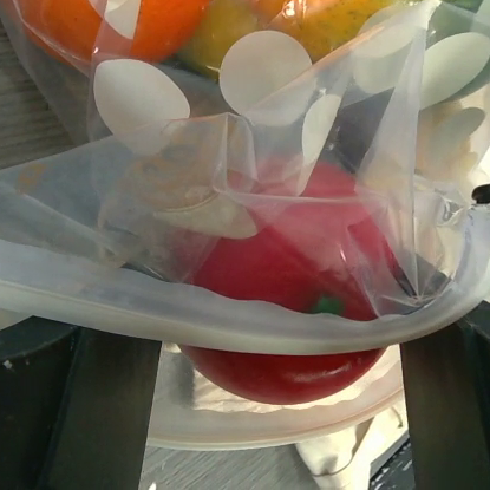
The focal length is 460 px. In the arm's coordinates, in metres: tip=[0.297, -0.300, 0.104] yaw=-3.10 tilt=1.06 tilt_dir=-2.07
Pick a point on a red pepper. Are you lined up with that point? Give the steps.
Red pepper: pixel (304, 265)
Spot straight below the gripper: (152, 239)
Offset right in the picture ≈ -0.028 m, after correcting for the viewing angle (in raw pixels, the point is right of the landing spot)
Offset up in the picture ≈ 0.006 m, after correcting for the viewing angle (in raw pixels, the point is below the landing spot)
Picture right, in the arm's axes = (cos(yaw), sin(yaw)) = (cos(-3.10), sin(-3.10)) = (-0.999, -0.042)
Picture up, in the arm's axes = (-sin(yaw), cos(yaw)) = (0.042, -0.999)
Move = offset right × picture right + offset up × picture up = -0.028 × (-0.999, -0.042) + 0.006 × (0.042, -0.999) = (0.028, -0.005) m
New position = tip + move = (0.297, -0.300) + (0.028, -0.005) = (0.325, -0.305) m
Length of the move = √(0.028² + (-0.005)²) = 0.028 m
Lined up (within 0.02 m)? 0.028 ≥ 0.02, so no
